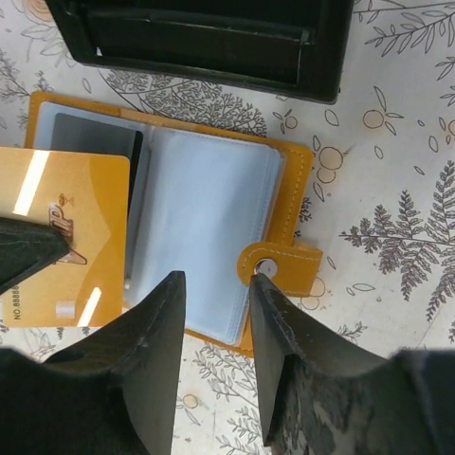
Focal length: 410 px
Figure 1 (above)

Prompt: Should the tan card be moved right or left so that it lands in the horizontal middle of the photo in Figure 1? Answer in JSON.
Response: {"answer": "right"}

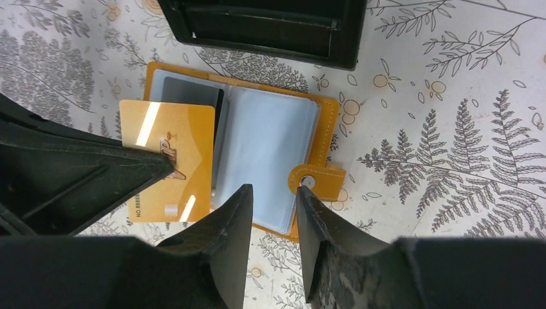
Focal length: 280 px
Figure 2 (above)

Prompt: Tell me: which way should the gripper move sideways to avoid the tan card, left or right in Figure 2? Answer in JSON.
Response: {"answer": "right"}

